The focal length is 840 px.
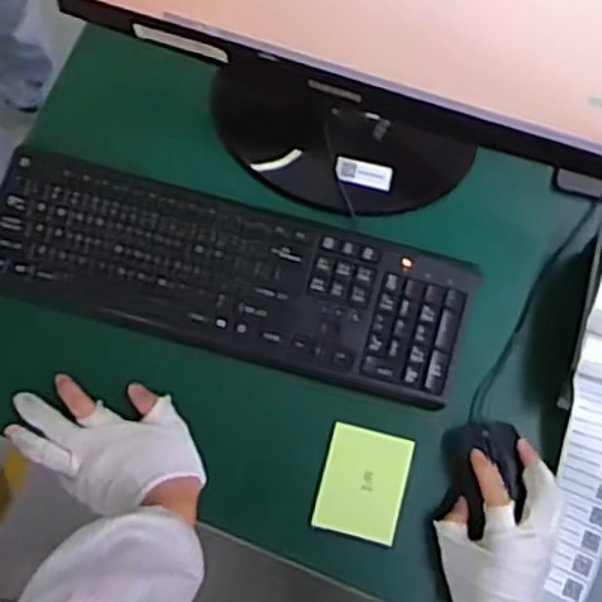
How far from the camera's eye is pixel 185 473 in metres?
0.731

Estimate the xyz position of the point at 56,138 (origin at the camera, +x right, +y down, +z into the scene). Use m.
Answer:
(-0.238, -0.158, 0.828)

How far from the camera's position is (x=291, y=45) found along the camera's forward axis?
72.5 cm

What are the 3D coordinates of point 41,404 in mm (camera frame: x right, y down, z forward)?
(-233, 93, 767)

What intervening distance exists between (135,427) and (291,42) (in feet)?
1.184

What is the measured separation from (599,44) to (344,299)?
11.87 inches

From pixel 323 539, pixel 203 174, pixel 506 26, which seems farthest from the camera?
pixel 203 174

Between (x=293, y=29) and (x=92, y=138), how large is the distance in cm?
24.2

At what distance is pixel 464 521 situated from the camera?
2.317 ft

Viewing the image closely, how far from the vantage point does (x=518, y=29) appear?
0.653 m

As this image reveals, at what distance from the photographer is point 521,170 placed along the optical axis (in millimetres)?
812

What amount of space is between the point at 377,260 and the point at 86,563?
358 mm

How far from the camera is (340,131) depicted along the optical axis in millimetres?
805

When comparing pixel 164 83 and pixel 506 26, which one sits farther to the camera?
pixel 164 83

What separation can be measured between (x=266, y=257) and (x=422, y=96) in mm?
200

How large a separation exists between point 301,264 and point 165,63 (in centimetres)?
24.8

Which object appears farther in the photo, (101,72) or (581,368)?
(101,72)

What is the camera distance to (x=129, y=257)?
788mm

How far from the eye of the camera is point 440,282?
76.4 cm

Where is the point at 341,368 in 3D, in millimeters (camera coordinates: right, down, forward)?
(37, 61, 760)

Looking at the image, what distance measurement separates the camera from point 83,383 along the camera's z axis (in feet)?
2.522

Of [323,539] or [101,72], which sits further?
[101,72]

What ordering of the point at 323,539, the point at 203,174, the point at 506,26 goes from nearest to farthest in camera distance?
the point at 506,26, the point at 323,539, the point at 203,174
